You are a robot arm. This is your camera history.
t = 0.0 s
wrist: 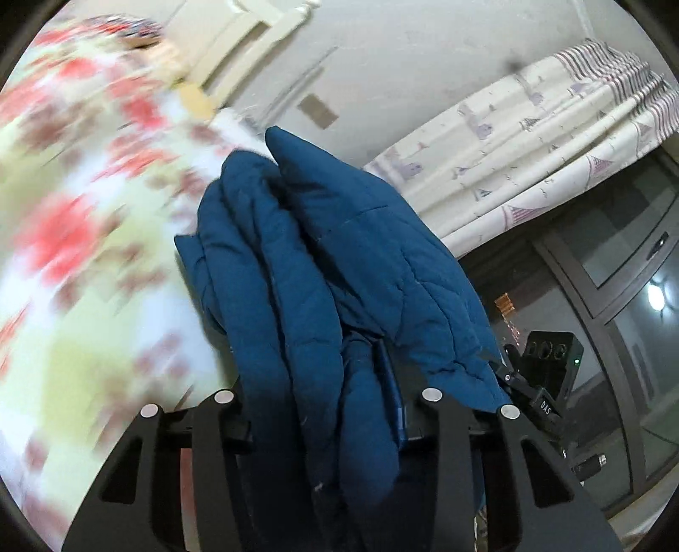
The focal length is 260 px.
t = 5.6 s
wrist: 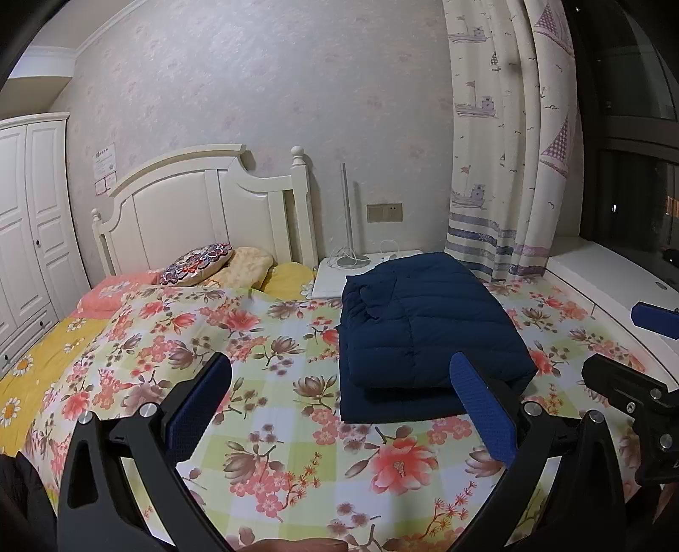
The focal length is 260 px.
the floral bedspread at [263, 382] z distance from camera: 39.0 cm.
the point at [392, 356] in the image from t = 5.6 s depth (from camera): 28.6 cm.
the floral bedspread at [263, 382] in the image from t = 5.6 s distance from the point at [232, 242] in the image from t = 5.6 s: 106.6 cm.
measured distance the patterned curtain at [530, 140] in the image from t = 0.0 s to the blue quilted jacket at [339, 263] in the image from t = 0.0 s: 101.0 cm.
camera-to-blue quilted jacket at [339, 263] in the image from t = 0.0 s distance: 11.5 cm.
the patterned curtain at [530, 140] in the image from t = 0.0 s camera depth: 66.3 cm.
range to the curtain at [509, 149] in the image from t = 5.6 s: 65.0 cm.
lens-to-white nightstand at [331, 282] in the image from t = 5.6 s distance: 109.4 cm.
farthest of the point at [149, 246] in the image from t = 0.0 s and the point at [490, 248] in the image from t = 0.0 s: The point at [490, 248] in the image from t = 0.0 s.
